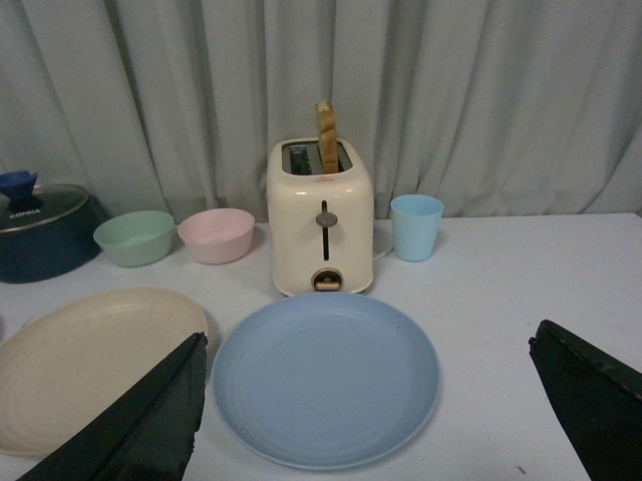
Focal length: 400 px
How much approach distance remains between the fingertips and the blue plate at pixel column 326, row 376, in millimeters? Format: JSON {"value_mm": 213}
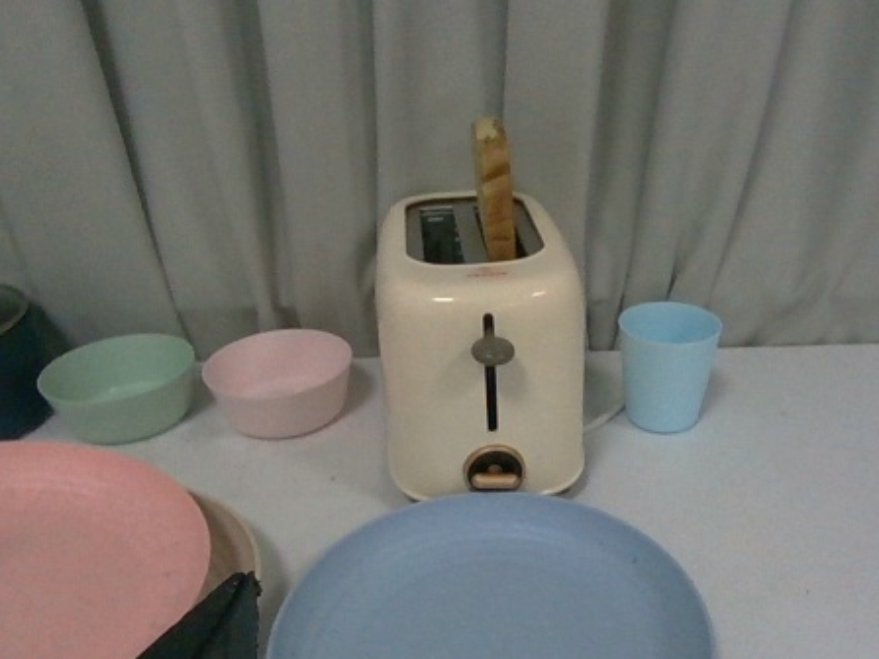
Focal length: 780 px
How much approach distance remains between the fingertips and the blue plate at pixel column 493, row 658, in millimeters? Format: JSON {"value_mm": 213}
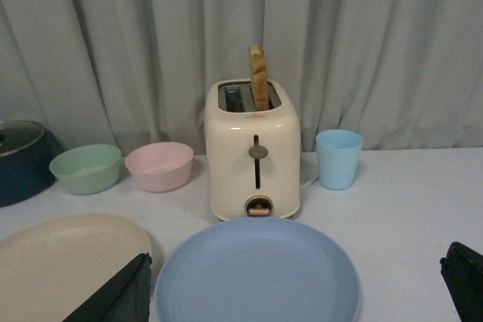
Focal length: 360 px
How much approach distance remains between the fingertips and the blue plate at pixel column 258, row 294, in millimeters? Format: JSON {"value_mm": 211}
